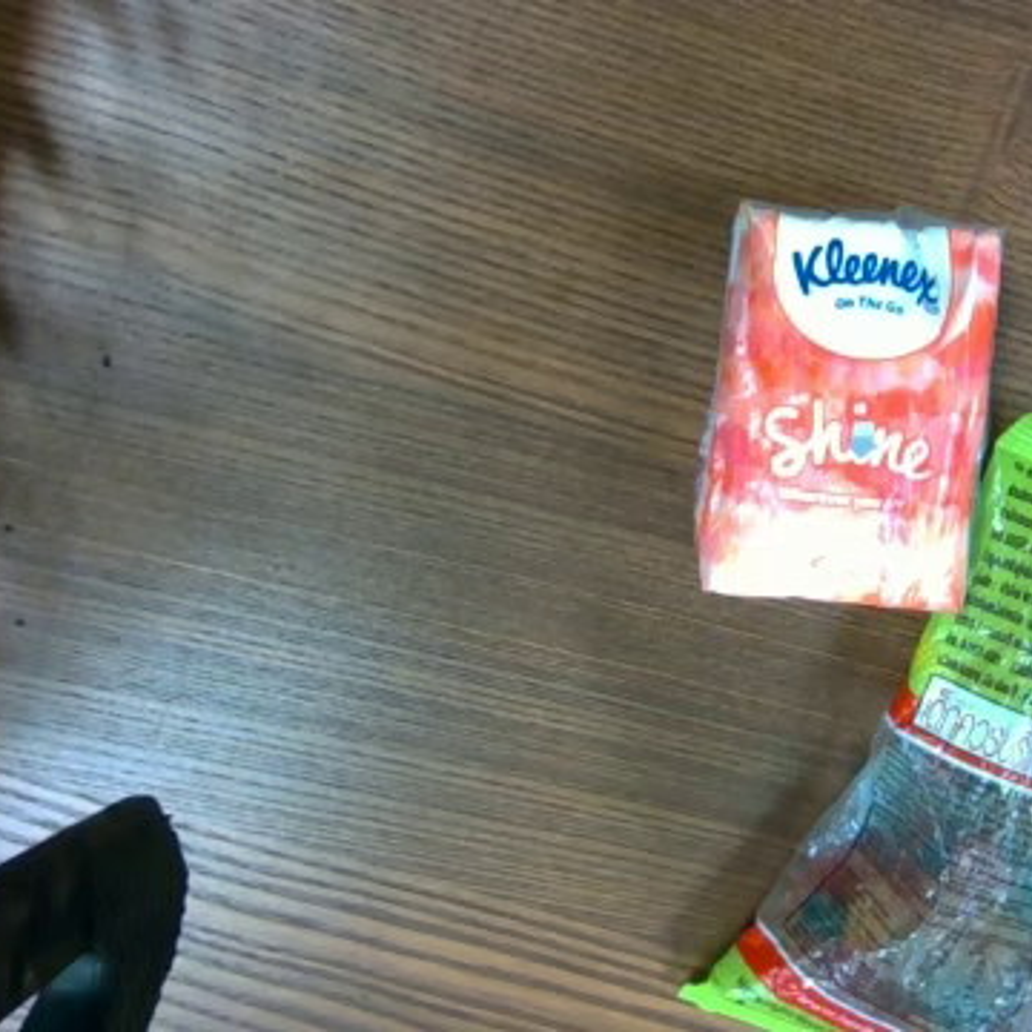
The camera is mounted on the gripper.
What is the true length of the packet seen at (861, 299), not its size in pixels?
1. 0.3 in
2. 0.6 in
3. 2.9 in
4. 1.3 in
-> 3
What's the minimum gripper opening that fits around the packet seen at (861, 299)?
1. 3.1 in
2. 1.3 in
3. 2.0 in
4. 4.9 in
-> 3
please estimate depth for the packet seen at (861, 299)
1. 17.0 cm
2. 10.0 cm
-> 1
